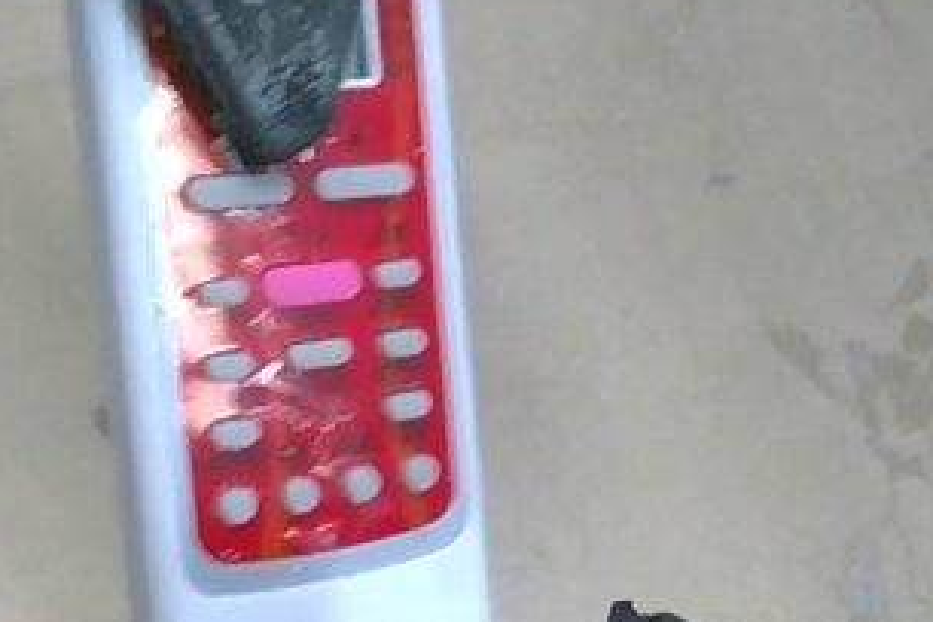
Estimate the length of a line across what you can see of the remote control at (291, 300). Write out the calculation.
Actual size ≈ 5.2 cm
Edge pixels: (108, 318), (461, 285)
Size in pixels = sqrt((461 - 108)^2 + (318 - 285)^2) = 355 px
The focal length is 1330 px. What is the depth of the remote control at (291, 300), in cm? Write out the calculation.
Distance from the camera = focal length * actual size / size in pixels = 1330 * 5.2 / 355 = 19.5 cm
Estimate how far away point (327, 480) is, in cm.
18.5
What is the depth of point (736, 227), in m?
0.444
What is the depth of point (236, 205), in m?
0.178
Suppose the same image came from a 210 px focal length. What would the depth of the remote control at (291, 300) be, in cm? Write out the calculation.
Distance from the camera = focal length * actual size / size in pixels = 210 * 5.2 / 355 = 3.1 cm
